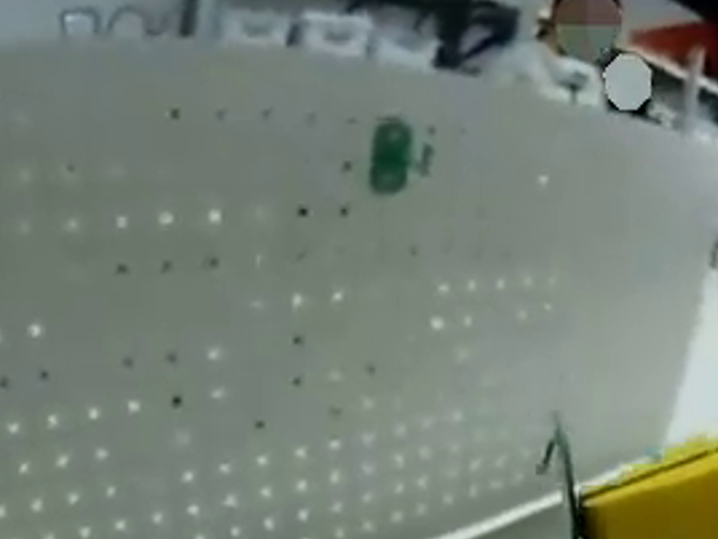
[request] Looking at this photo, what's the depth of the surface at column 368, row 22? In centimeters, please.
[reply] 222.1 centimeters
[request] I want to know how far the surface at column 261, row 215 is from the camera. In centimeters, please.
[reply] 31.4 centimeters
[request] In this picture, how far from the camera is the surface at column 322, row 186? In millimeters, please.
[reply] 326 millimeters
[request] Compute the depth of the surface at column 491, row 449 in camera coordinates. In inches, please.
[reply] 17.5 inches
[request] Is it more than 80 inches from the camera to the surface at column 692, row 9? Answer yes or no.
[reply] Yes
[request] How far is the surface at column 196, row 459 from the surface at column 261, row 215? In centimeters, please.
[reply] 15.0 centimeters
